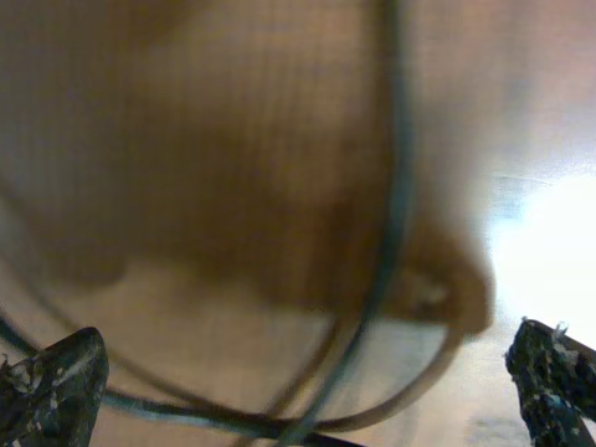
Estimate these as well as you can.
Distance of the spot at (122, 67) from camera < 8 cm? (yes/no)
No.
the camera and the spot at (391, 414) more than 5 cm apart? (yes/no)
Yes.
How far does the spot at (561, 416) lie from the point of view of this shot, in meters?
Around 0.082 m.
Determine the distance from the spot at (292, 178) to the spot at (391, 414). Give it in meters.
Around 0.077 m.
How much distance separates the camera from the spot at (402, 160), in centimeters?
Around 10.2 cm.
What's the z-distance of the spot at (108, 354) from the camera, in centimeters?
Around 13.2 cm.
